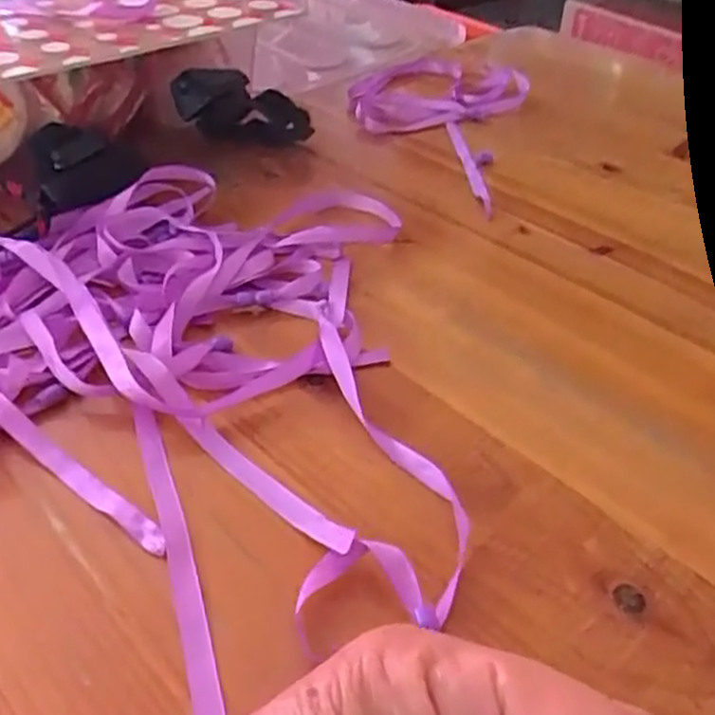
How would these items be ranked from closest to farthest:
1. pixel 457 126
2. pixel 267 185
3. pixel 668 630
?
1. pixel 668 630
2. pixel 267 185
3. pixel 457 126

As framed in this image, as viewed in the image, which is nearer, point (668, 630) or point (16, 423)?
point (668, 630)

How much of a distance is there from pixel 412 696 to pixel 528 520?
0.555 feet

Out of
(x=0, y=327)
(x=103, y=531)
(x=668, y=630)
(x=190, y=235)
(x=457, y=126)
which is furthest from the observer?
(x=457, y=126)

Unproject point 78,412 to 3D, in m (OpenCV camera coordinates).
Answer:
(-0.132, 0.026, 0.346)

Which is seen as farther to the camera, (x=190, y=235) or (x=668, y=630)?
(x=190, y=235)

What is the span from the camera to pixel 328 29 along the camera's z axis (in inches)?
41.75

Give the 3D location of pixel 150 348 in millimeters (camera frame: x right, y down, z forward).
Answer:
(-100, -4, 350)

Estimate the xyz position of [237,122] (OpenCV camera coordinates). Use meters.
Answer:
(-0.094, -0.184, 0.570)

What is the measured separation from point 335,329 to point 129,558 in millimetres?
150

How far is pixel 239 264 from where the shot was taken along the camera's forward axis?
0.413 metres

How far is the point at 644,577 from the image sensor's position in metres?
0.271

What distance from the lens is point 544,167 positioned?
552mm

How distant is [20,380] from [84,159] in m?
0.190

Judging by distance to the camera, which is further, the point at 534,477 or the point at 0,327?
the point at 0,327

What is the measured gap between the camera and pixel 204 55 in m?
0.612

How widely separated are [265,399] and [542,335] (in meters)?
0.147

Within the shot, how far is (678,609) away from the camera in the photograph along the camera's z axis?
262mm

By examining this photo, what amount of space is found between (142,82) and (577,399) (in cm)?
42.9

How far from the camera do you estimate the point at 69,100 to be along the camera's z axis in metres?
0.551

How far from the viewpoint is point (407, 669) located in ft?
0.447

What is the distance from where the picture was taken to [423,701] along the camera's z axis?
13.1cm

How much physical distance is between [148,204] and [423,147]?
0.733 ft
